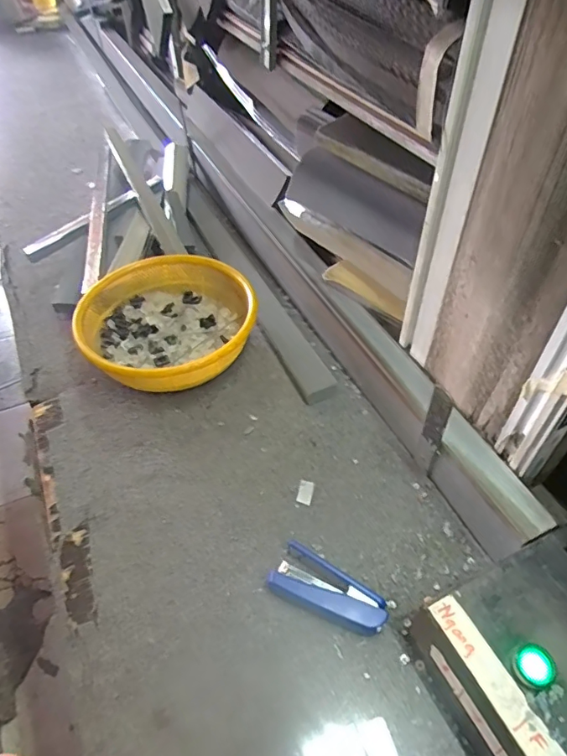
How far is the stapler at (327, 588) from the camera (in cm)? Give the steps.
Opposite edges: (280, 564), (383, 626)
True size ≈ 11.4 cm
Size in pixels = sqrt((383 - 280)^2 + (626 - 564)^2) = 120 px
Focal length ≈ 500 px
Depth = focal length * true size / size in pixels = 500 * 11.4 / 120 = 47.5 cm
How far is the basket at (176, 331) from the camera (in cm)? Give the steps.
Opposite edges: (72, 322), (256, 322)
True size ≈ 25.0 cm
Size in pixels = 256 - 72 = 184 px
Depth = focal length * true size / size in pixels = 500 * 25.0 / 184 = 67.9 cm
